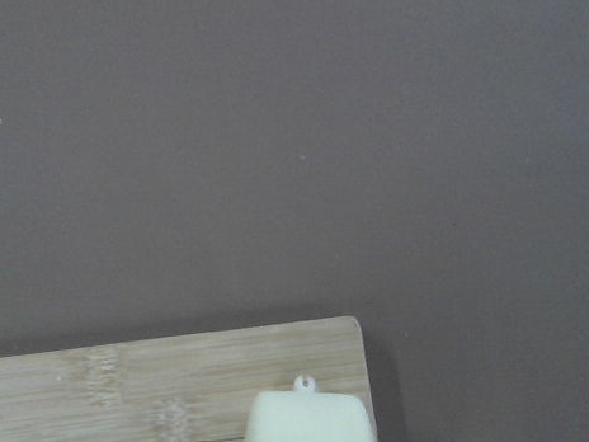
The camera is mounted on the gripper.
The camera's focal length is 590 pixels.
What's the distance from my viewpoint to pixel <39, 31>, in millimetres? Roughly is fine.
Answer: About 231 millimetres.
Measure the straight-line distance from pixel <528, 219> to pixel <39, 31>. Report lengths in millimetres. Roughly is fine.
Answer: About 200 millimetres.
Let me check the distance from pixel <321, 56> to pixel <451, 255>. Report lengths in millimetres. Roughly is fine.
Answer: About 91 millimetres.
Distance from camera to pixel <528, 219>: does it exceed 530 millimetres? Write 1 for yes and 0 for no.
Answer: 0
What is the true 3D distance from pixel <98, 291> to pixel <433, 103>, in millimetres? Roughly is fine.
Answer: About 143 millimetres.
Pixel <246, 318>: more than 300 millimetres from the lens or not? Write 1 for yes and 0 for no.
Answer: 0
